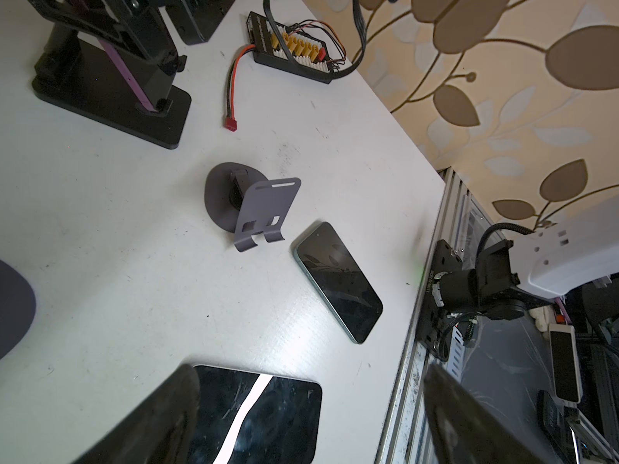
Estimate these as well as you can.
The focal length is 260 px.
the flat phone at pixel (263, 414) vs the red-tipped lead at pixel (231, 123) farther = the red-tipped lead
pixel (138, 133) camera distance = 10.1 inches
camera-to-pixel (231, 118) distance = 12.5 inches
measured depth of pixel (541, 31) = 16.2 inches
